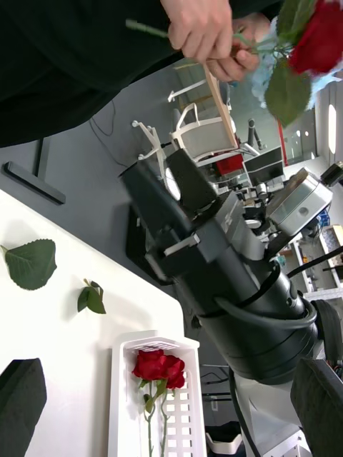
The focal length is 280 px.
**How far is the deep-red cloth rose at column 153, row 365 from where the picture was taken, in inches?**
25.1 inches

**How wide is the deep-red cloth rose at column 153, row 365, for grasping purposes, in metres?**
0.068 metres

